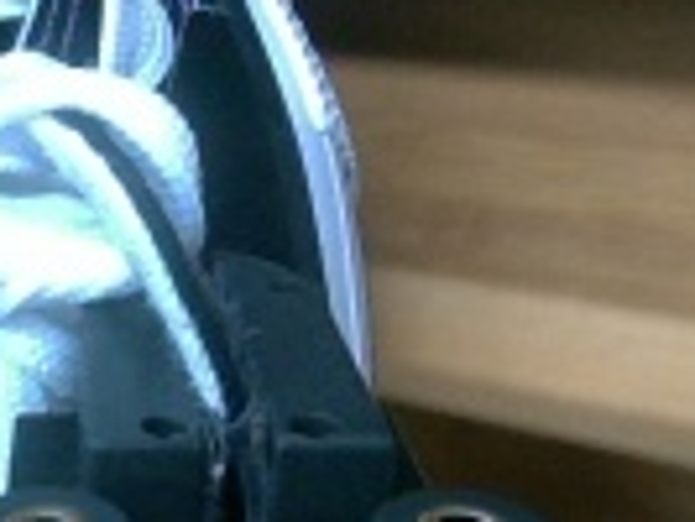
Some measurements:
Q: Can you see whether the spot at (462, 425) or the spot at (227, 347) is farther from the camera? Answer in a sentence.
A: Looking at the spot at (462, 425) and the spot at (227, 347), the one further back is the spot at (462, 425).
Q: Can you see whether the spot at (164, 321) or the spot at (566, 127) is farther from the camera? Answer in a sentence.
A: Looking at the spot at (164, 321) and the spot at (566, 127), the one further back is the spot at (566, 127).
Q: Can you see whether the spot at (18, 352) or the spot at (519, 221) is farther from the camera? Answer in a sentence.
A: Looking at the spot at (18, 352) and the spot at (519, 221), the one further back is the spot at (519, 221).
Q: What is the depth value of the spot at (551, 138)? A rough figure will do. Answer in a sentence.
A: Seen from the camera, the spot at (551, 138) lies at a depth of 232 mm.
